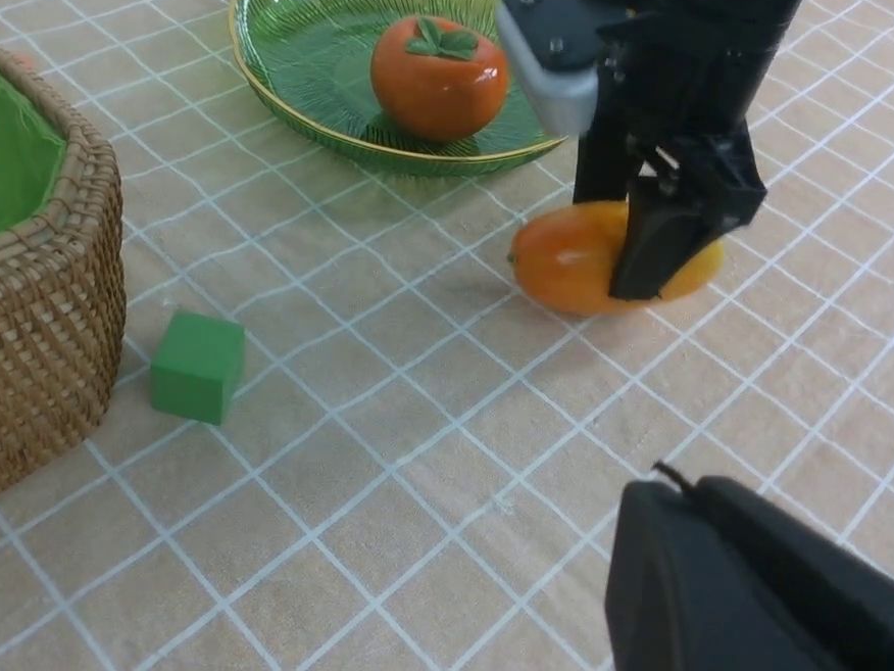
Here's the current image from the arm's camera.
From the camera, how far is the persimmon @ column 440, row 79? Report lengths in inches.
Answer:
Estimated at 22.1 inches.
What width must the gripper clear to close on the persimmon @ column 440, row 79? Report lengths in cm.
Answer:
roughly 8.9 centimetres
